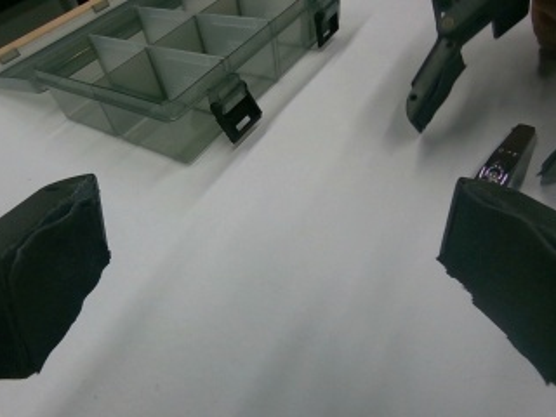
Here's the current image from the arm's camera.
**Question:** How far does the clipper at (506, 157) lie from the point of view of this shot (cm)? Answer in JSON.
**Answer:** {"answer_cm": 17.8}

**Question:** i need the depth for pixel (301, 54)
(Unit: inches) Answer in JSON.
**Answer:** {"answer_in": 10.9}

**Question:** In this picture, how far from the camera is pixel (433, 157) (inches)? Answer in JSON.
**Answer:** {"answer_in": 7.8}

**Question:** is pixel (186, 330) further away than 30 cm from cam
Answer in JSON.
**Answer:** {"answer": false}

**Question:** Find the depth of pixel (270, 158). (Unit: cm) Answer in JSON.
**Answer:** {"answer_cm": 21.0}

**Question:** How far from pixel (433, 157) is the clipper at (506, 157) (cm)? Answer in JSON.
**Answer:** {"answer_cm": 3.2}

